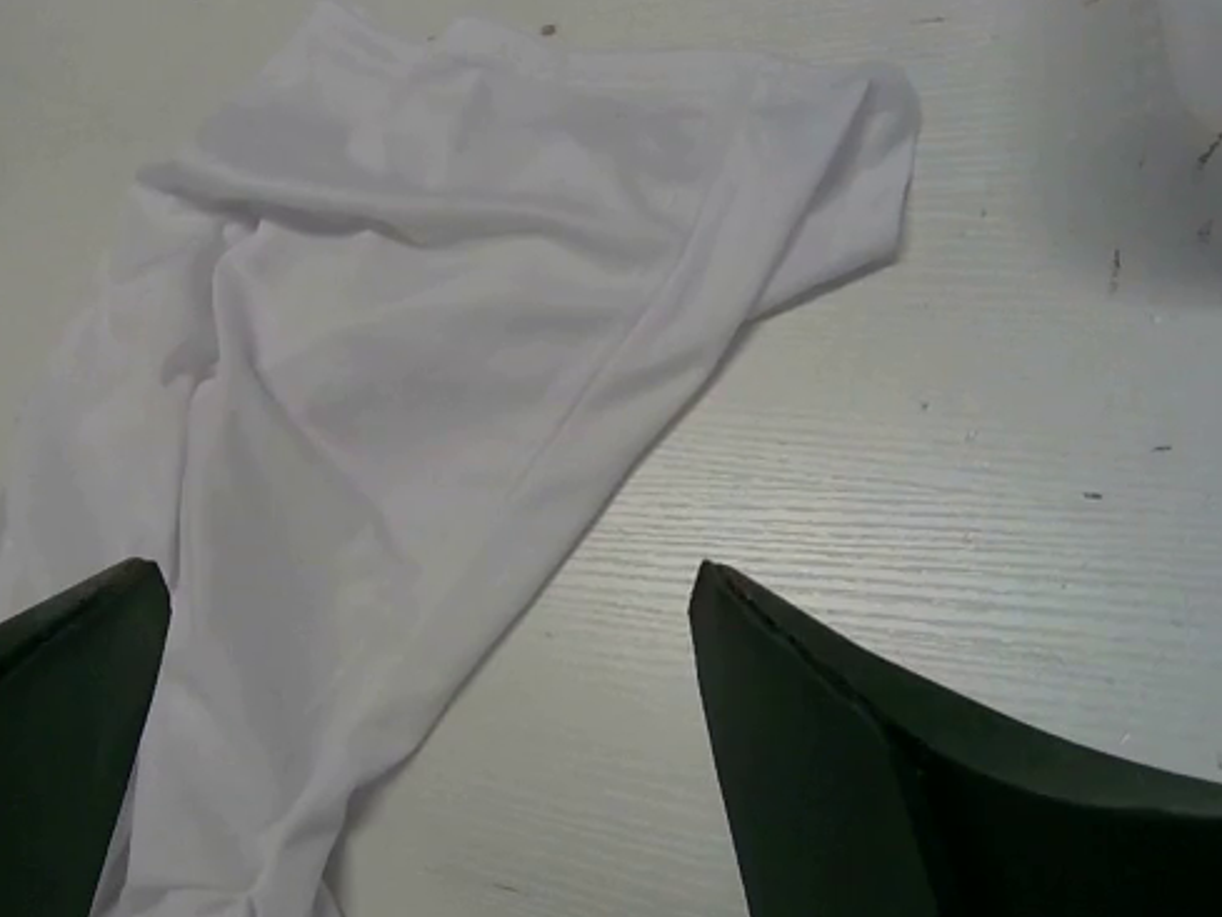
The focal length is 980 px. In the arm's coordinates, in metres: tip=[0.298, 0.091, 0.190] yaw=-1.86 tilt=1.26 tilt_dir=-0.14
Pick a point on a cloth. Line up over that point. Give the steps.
Cloth: at (408, 308)
Where the gripper would land: (682, 709)
Error right in the image ≈ -0.097 m
Error up in the image ≈ 0.157 m
Image right, in the arm's axes = (cos(yaw), sin(yaw)) = (cos(-1.86), sin(-1.86)) = (-0.285, -0.958)
Image up, in the arm's axes = (-sin(yaw), cos(yaw)) = (0.958, -0.285)
Move = error right * image right + error up * image up = -0.097 * (-0.285, -0.958) + 0.157 * (0.958, -0.285) = (0.178, 0.048) m
New position = tip + move = (0.298, 0.091) + (0.178, 0.048) = (0.476, 0.139) m
Length of the move = sqrt(0.178^2 + 0.048^2) = 0.184 m
Lined up before the move (within 0.02 m)? 0.184 >= 0.02, so no
